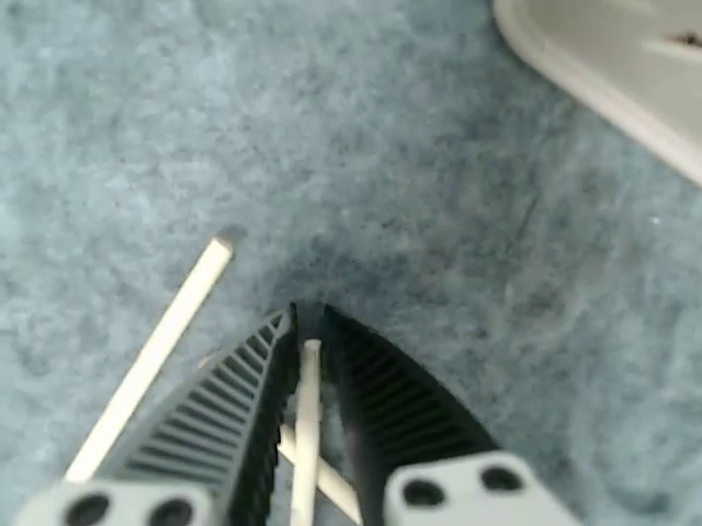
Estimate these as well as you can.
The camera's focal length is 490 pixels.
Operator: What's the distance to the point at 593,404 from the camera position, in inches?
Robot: About 5.2 in
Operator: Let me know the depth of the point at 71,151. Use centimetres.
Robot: About 10.7 cm
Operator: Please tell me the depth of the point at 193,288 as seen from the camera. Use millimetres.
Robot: About 114 mm
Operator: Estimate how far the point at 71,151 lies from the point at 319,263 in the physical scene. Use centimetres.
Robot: About 5.9 cm
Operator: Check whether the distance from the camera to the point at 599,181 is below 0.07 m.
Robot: No
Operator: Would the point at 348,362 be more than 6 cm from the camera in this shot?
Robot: Yes
